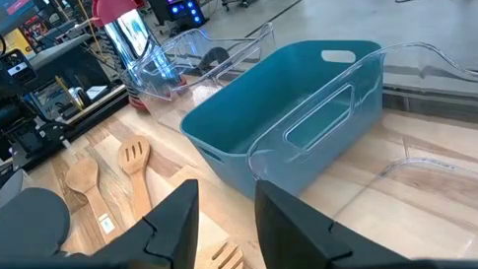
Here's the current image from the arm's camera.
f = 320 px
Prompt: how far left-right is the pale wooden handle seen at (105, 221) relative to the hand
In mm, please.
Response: Approximately 127 mm left.

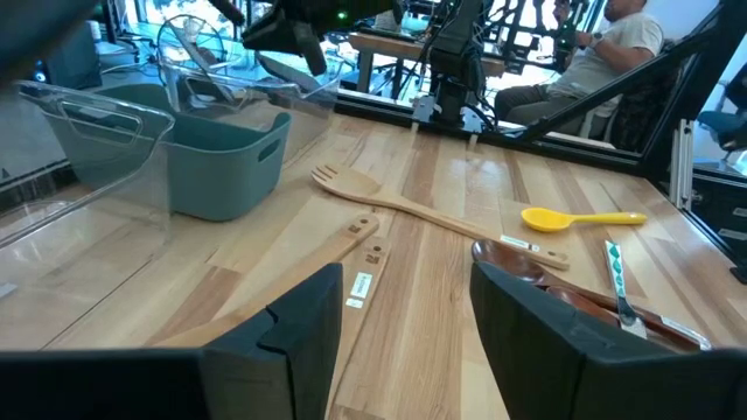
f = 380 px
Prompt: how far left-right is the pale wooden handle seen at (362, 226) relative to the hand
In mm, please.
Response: Approximately 25 mm left.

